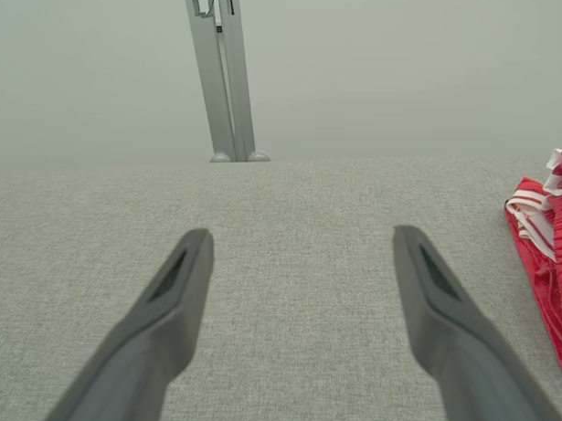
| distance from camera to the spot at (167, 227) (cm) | 37 |
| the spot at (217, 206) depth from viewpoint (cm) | 39 |
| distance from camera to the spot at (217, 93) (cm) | 75 |
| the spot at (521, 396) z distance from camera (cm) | 7 |
